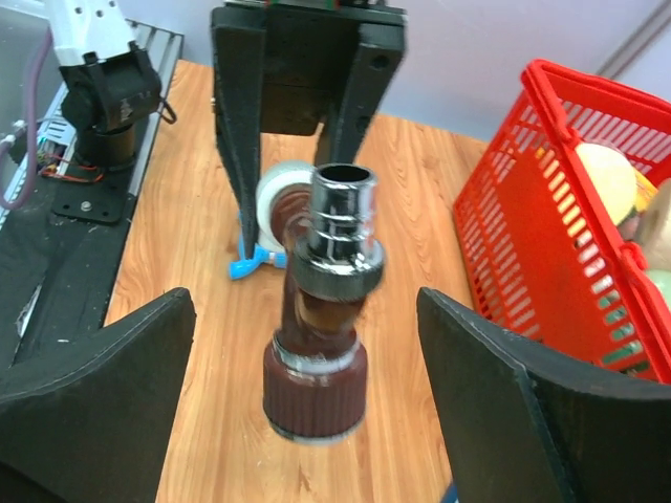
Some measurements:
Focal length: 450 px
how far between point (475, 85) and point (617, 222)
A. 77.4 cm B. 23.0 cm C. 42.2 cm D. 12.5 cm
C. 42.2 cm

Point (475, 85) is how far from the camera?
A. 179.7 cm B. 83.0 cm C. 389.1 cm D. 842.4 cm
B. 83.0 cm

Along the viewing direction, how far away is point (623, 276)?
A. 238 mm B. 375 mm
B. 375 mm

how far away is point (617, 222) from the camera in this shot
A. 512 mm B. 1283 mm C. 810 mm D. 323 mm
A. 512 mm

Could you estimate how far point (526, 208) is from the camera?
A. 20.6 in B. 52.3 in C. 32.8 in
A. 20.6 in

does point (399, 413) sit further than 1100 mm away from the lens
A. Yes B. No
B. No

